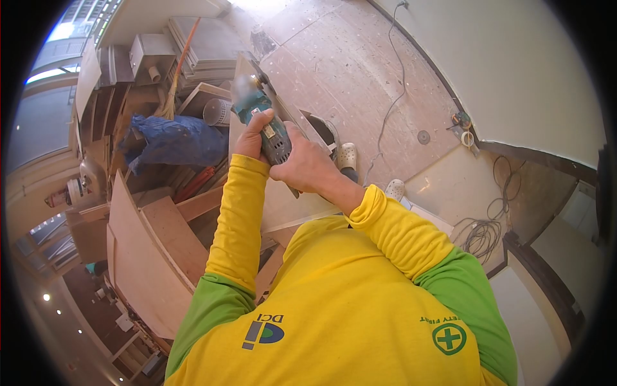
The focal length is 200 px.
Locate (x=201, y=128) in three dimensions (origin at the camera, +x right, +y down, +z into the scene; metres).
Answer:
(-0.591, -0.363, 0.929)

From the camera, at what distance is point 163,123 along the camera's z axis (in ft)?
2.172

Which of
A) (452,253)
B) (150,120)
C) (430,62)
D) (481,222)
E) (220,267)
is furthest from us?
(481,222)

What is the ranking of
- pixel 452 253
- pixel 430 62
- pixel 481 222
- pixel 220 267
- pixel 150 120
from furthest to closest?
pixel 481 222 → pixel 430 62 → pixel 150 120 → pixel 220 267 → pixel 452 253

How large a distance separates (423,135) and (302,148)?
3.478 feet

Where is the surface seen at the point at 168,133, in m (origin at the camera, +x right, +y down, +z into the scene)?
(-0.622, -0.269, 0.680)

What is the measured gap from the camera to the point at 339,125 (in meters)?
1.184

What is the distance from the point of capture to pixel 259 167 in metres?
0.326

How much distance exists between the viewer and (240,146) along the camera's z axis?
1.024ft

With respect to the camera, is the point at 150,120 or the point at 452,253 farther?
the point at 150,120

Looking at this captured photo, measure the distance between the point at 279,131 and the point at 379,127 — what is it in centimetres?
96.4

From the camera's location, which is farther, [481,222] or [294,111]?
[481,222]

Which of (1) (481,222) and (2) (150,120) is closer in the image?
(2) (150,120)

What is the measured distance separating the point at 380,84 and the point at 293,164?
106.6cm

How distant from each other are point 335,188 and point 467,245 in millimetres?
1515

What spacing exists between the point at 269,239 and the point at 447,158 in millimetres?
1437

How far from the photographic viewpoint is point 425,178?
113.4 cm

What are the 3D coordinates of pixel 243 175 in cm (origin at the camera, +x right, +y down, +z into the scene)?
(-10.8, -3.2, 31.3)

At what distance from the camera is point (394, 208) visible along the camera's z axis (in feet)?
0.908

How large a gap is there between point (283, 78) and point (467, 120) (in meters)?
1.225

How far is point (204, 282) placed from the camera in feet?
0.963

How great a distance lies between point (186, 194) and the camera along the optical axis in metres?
1.519

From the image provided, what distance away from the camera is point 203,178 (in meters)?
1.413
